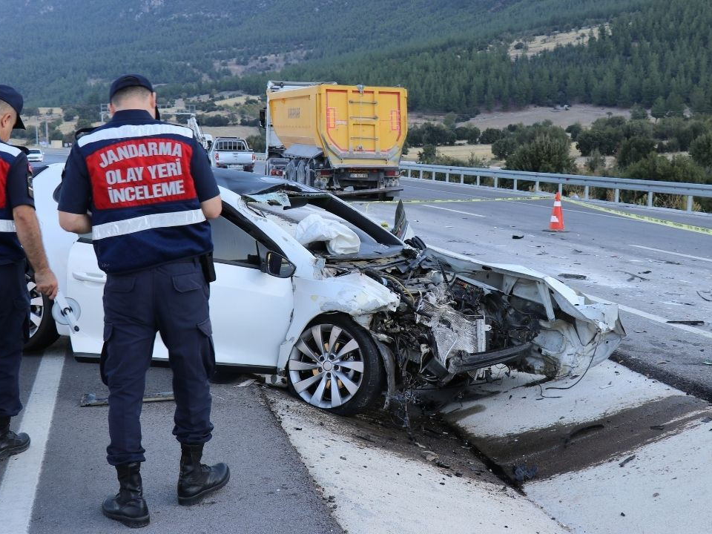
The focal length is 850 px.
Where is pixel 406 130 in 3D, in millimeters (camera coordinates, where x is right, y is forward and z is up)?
(1462, 24834, 3978)

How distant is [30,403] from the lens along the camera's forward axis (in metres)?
5.69

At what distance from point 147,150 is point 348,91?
805 inches

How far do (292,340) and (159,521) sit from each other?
82.4 inches

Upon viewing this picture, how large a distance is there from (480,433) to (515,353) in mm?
724

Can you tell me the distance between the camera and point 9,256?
4402mm

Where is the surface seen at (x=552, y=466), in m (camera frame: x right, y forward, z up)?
(1.30, 5.61, -1.31)

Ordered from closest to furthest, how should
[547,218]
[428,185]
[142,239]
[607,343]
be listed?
1. [142,239]
2. [607,343]
3. [547,218]
4. [428,185]

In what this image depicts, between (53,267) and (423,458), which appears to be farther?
(53,267)

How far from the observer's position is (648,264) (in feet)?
39.2

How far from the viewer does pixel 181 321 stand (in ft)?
12.6

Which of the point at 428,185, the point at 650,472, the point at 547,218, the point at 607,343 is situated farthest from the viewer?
the point at 428,185

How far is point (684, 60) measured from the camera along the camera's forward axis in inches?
3158

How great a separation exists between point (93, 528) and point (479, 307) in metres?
3.22

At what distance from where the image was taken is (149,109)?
153 inches

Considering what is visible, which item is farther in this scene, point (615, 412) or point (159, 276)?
point (615, 412)

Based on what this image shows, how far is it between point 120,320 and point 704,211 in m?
21.4

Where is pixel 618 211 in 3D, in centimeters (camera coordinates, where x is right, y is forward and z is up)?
(647, 2098, 138)

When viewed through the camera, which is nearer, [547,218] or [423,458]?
[423,458]

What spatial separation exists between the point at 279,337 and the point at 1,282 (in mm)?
2062

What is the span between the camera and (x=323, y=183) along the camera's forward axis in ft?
78.0

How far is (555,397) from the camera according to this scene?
21.4 feet

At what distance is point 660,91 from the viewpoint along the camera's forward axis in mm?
77181
